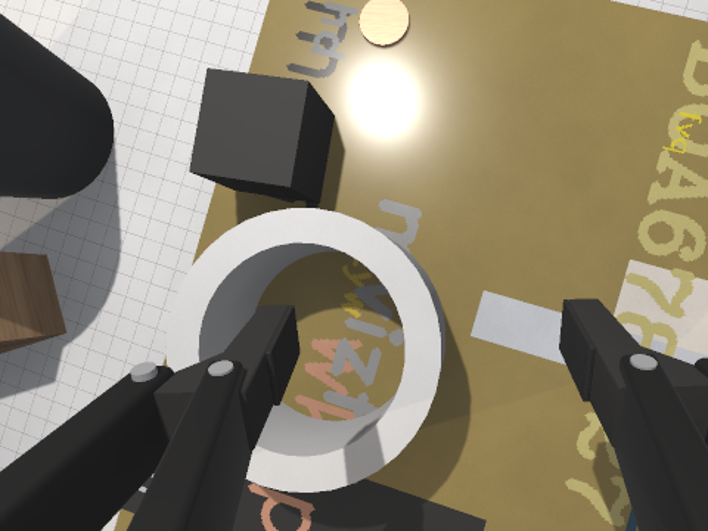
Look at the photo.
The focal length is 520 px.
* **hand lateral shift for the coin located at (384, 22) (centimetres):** left by 1.9
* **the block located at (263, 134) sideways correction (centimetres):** left by 6.2
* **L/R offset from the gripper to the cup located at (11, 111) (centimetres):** left by 14.8
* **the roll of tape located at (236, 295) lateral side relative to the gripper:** left
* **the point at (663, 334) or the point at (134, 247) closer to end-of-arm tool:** point at (663, 334)
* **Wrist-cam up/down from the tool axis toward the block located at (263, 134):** up
